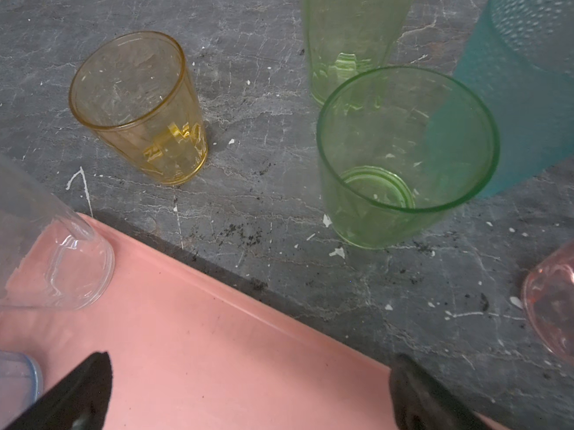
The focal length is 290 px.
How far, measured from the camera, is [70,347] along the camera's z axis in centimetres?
20.5

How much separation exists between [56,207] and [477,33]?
0.249 m

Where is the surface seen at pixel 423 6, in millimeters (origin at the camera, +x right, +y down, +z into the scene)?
(140, -205, 317)

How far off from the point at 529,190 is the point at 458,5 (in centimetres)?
20.0

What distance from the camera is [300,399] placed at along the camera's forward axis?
191 mm

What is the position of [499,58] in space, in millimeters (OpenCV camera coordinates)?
(94, -67, 143)

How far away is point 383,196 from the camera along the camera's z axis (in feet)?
0.784

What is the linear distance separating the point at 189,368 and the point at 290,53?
287 mm

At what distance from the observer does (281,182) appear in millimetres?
249

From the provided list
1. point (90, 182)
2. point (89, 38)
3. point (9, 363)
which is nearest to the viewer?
point (9, 363)

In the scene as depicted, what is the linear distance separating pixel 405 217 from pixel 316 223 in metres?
0.098

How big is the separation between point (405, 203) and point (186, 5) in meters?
0.343

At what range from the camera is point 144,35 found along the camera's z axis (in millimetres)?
195

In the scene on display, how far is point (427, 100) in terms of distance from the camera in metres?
0.174

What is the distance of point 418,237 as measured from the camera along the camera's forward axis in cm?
22.7

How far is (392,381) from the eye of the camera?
0.100 m

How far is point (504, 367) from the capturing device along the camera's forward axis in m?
0.198

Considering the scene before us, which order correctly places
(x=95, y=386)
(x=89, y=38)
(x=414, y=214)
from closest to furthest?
(x=95, y=386), (x=414, y=214), (x=89, y=38)

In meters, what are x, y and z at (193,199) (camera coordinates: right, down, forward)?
(-0.083, -0.013, 0.247)

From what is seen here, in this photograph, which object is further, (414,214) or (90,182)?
(90,182)

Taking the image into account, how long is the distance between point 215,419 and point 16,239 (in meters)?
0.152

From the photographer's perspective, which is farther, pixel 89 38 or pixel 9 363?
pixel 89 38
